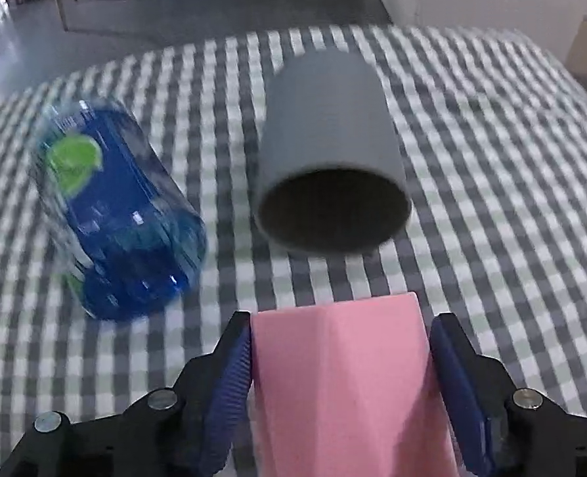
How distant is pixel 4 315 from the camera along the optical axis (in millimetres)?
192

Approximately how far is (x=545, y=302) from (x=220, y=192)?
0.196 meters

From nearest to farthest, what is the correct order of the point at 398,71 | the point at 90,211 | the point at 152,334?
the point at 90,211, the point at 152,334, the point at 398,71

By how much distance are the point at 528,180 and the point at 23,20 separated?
8.251ft

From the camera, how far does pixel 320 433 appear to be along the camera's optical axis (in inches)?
3.56

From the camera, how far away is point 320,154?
0.157m

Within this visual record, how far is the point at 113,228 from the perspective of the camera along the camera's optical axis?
0.148 m

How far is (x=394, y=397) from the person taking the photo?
0.096 meters

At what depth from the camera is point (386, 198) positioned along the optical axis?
0.193 m

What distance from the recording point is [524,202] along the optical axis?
22.6 centimetres

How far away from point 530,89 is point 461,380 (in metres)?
0.313

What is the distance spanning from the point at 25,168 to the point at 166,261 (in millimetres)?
180

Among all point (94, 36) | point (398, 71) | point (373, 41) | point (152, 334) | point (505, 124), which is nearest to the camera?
point (152, 334)

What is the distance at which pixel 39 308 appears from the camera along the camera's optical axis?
195 millimetres

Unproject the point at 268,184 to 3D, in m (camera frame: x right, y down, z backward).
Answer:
(-0.011, -0.022, -0.165)

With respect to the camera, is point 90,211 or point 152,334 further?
point 152,334

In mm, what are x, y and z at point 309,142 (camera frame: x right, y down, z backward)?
(6, -39, -163)

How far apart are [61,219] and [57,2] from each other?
187.9 centimetres

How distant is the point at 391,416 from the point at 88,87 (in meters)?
0.343

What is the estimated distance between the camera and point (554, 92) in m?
0.290

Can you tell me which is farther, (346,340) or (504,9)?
(504,9)

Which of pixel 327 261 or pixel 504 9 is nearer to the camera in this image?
pixel 327 261

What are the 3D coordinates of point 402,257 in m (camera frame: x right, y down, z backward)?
(0.057, 0.010, -0.207)
